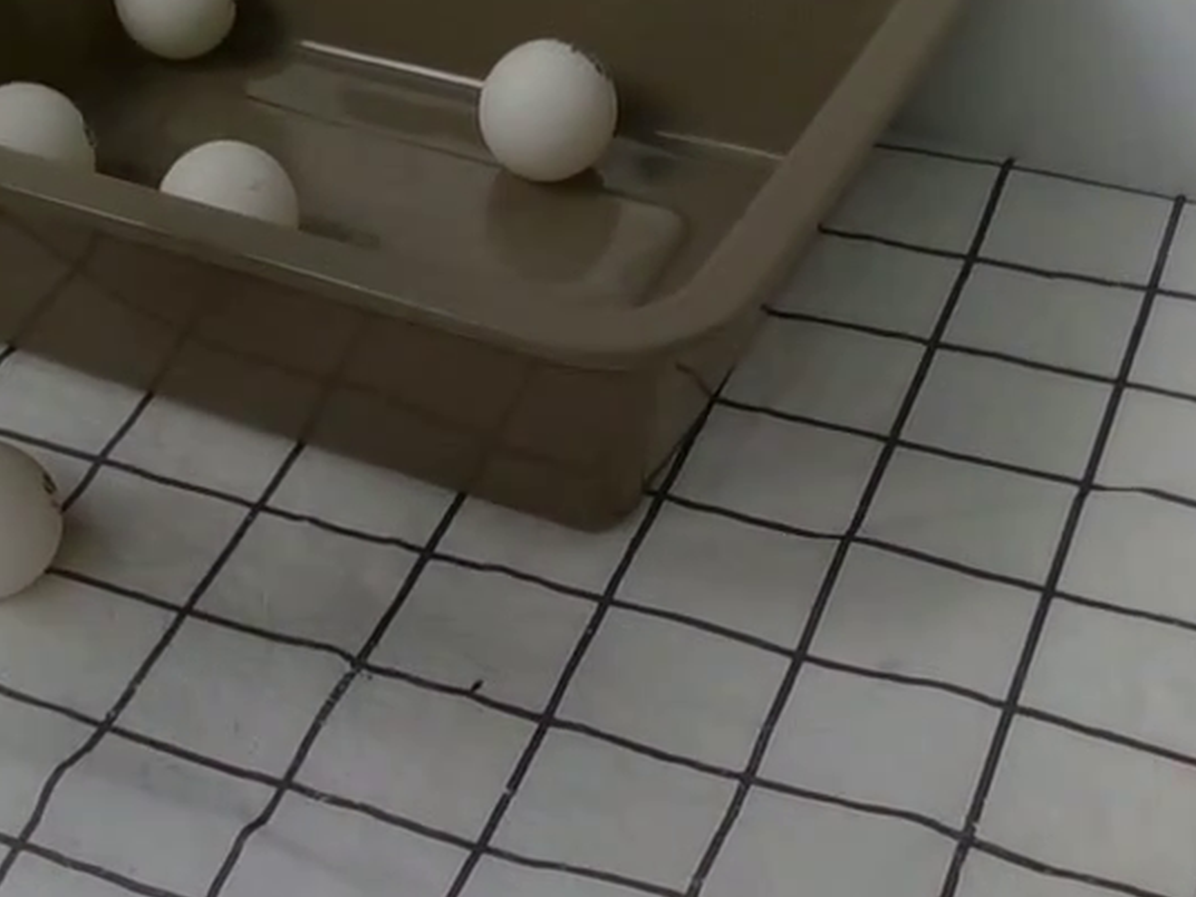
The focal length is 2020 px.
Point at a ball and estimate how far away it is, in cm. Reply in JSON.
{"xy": [547, 88], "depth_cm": 59.4}
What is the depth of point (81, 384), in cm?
57.4
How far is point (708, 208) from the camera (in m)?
0.600
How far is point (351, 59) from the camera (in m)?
0.673
